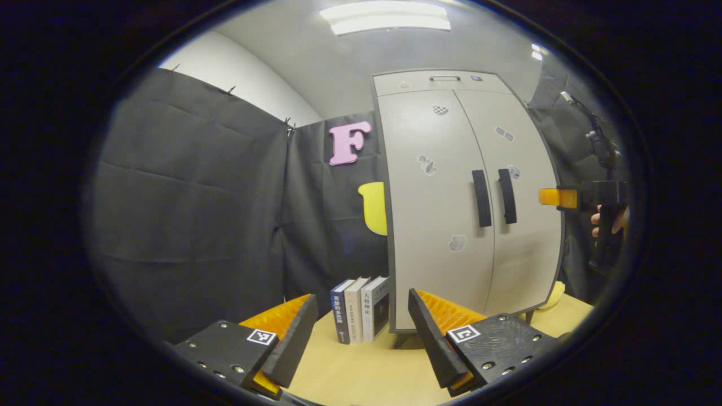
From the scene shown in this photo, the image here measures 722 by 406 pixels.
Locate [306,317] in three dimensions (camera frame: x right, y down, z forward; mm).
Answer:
(-41, 99, 111)

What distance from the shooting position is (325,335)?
0.533 meters

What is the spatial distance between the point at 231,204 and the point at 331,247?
629 millimetres

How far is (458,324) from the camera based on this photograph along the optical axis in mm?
76

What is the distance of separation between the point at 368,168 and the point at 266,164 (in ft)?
2.117

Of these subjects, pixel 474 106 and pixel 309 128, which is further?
pixel 309 128

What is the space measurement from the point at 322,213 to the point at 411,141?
75.5cm

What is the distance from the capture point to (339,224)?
1.035m

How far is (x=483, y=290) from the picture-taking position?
0.340m

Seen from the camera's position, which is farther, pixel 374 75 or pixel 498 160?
pixel 374 75

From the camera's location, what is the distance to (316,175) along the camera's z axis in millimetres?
1128

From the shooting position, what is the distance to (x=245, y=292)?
0.695 m

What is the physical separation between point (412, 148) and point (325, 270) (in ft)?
3.029

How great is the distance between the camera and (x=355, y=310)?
49.0 centimetres

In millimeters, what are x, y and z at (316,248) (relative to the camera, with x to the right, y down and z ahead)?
(-255, 298, 1019)

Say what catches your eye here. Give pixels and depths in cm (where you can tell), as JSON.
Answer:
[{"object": "wooden table", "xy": [350, 372]}, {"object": "slim handle", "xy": [444, 78], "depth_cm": 45.6}, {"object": "pale grey shoe cabinet", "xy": [451, 225], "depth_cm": 40.2}]

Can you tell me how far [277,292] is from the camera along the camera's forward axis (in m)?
0.876

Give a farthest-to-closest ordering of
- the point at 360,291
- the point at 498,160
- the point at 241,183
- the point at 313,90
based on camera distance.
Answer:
the point at 313,90 > the point at 241,183 > the point at 360,291 > the point at 498,160
